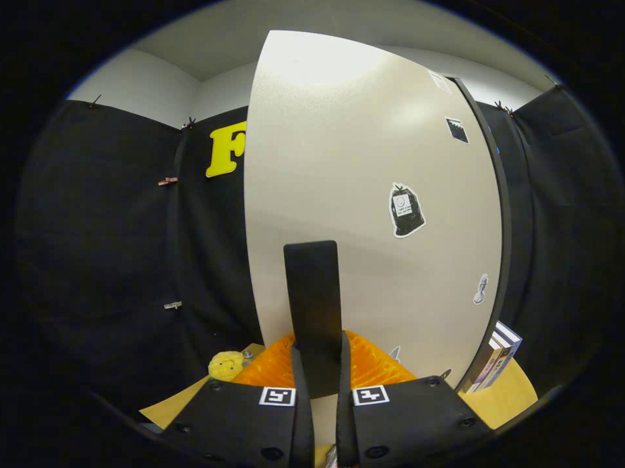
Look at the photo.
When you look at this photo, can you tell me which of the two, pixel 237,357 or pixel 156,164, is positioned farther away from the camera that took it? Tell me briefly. Pixel 156,164 lies farther out.
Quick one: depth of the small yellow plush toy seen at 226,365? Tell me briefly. Maybe 52.2 centimetres.
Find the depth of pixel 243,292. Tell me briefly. Depth: 81.2 centimetres.
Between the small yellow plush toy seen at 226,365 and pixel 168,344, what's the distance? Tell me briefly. ~42.4 centimetres
